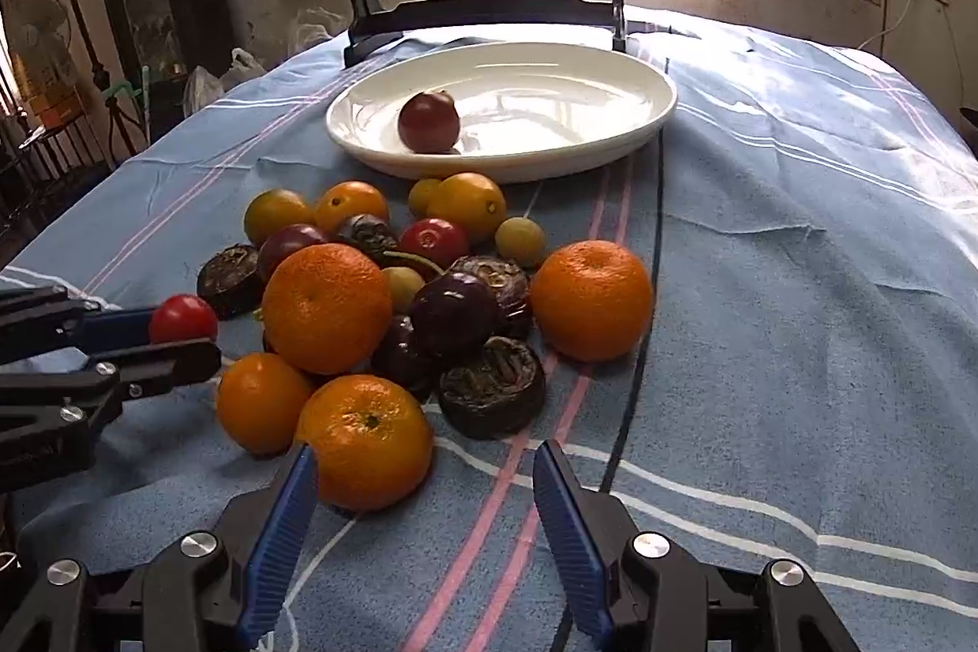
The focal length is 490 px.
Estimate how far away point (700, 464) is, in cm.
13.5
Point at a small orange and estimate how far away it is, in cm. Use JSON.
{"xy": [362, 441], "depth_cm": 13.6}
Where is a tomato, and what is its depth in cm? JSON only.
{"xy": [183, 318], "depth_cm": 17.7}
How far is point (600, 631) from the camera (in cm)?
6.4
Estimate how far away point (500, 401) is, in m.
0.154
